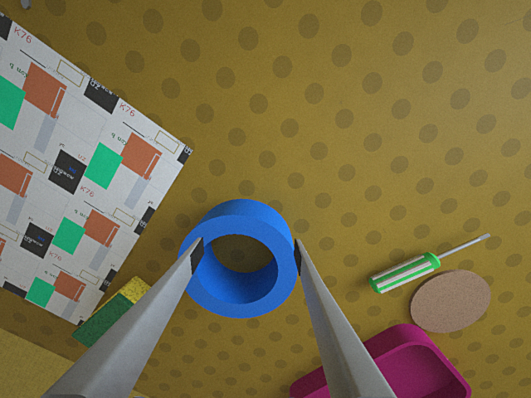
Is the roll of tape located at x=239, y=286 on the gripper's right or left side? From what I can see, left.
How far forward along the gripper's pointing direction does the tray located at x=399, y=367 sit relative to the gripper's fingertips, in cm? 7 centimeters forward.
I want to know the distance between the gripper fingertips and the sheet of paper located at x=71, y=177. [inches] The sheet of paper located at x=71, y=177 is 8 inches away.
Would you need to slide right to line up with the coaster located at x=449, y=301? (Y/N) Y
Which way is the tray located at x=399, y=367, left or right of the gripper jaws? Confirmed: right.
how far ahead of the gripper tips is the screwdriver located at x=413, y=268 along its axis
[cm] Around 5 centimeters to go.
